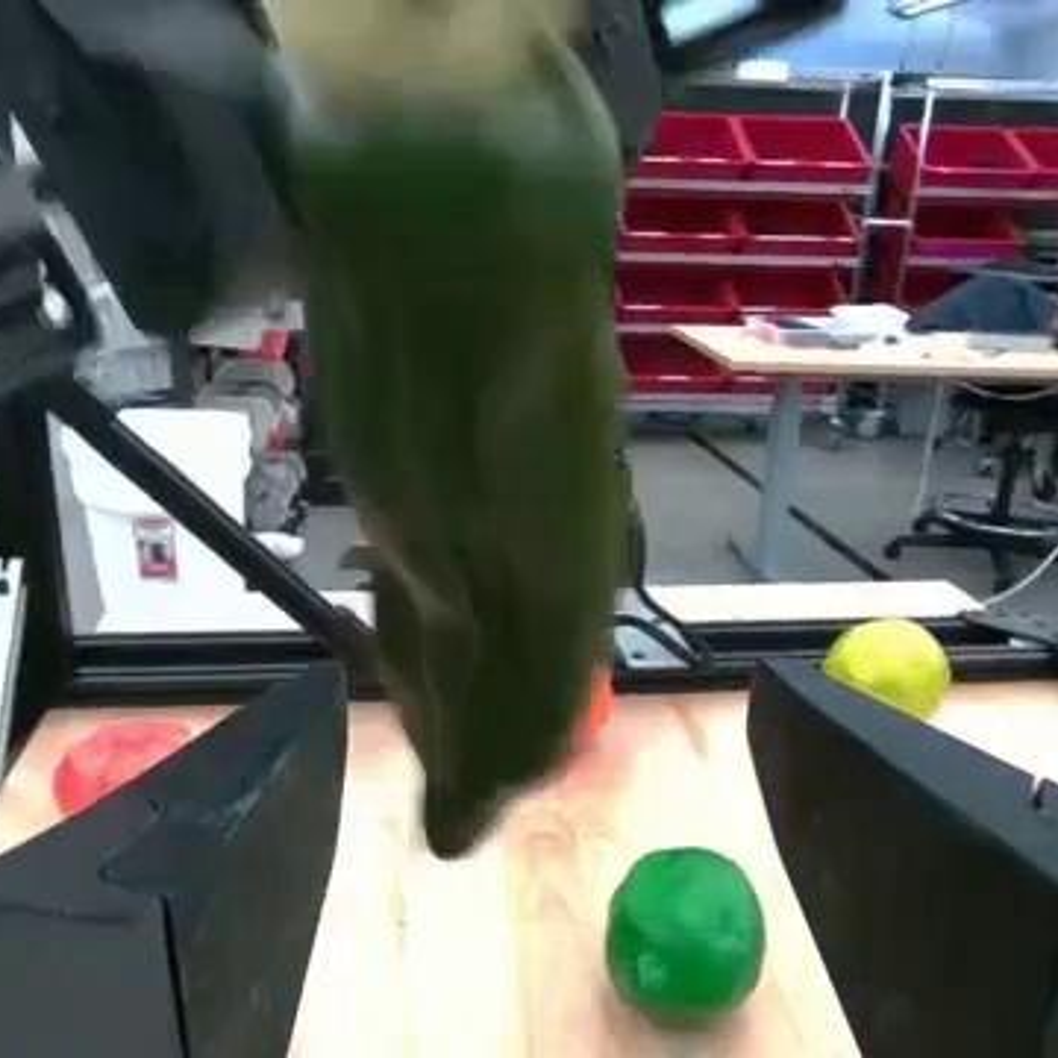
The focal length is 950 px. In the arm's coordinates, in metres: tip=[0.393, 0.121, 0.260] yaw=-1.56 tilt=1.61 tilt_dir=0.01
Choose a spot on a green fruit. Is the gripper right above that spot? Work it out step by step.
Green fruit: pixel (689, 909)
Going straight down, the gripper lands: below the image
Gap right in the image ≈ 0.082 m
Gap up in the image ≈ 0.212 m
Image right, in the arm's axes = (cos(yaw), sin(yaw)) = (cos(-1.56), sin(-1.56)) = (0.011, -1.000)
Image up, in the arm's axes = (-sin(yaw), cos(yaw)) = (1.000, 0.011)
Move = gap right × image right + gap up × image up = 0.082 × (0.011, -1.000) + 0.212 × (1.000, 0.011) = (0.213, -0.080) m
Goal = tip + move = (0.393, 0.121) + (0.213, -0.080) = (0.606, 0.041) m
Distance to move = √(0.213² + (-0.080)²) = 0.228 m
Lined up (within 0.02 m)? 0.228 ≥ 0.02, so no
